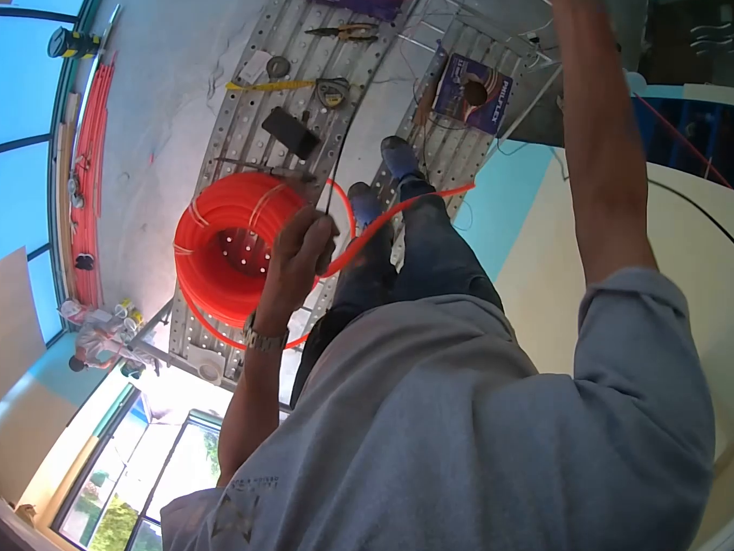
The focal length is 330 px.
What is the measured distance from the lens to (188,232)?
2.475ft

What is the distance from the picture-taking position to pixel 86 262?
9.195 ft

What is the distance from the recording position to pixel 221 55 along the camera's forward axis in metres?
2.16

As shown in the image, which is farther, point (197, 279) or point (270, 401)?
point (197, 279)

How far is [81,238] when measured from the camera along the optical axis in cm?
278.1

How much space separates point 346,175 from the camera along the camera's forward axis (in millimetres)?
2617

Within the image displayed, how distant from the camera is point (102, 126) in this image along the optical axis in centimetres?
234.6

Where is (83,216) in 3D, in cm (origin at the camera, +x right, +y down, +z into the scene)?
(-322.0, -67.0, 269.0)

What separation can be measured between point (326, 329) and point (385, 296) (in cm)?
10.5

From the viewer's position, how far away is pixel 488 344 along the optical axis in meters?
0.35

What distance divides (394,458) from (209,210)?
0.73 m

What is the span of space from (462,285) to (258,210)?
502 mm

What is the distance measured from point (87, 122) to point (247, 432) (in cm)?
377.3

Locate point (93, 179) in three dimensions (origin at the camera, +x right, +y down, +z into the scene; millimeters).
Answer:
(-2931, -1037, 2536)

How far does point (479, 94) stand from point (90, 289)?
4.35m

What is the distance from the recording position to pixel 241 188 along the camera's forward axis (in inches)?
30.81

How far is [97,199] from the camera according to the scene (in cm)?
261.8

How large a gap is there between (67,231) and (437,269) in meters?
4.17

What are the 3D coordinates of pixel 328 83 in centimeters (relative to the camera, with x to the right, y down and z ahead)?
(-9.5, -49.9, 75.3)
